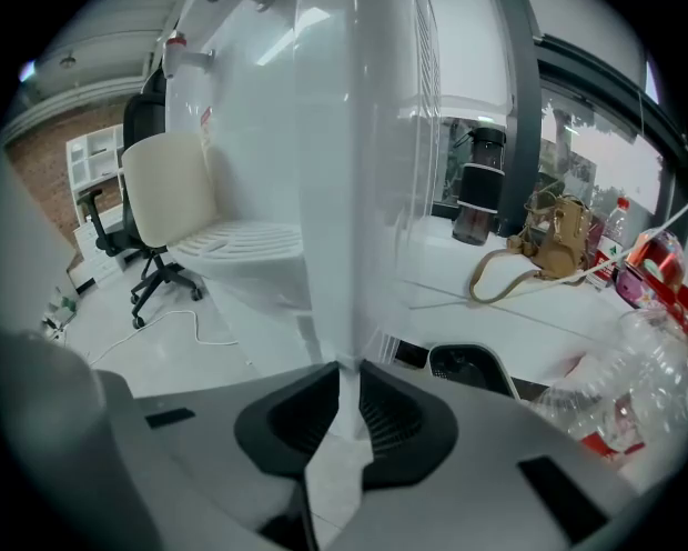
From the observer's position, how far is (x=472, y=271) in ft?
0.943

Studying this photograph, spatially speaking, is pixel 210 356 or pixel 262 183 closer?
pixel 262 183

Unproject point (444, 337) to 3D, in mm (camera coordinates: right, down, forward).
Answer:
(259, 159, 377)

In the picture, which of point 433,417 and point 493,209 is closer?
point 433,417

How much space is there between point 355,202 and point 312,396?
0.091 metres

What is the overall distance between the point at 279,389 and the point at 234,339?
2.158 feet

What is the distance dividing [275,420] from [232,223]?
0.514ft

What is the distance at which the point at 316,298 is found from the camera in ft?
0.307

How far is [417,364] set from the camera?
0.453 metres

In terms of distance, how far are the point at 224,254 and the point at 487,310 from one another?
44.7 cm

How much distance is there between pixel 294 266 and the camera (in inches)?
3.58

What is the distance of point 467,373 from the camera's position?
0.299m

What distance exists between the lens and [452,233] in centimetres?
36.3

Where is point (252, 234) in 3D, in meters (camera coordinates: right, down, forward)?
(-0.067, -0.030, 0.113)

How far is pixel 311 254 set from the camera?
0.266 feet

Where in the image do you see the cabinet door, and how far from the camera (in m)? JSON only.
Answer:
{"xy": [330, 234], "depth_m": 0.072}

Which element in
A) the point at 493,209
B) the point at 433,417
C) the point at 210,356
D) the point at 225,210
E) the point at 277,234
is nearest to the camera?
the point at 433,417

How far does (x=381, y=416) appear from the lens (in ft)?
0.242
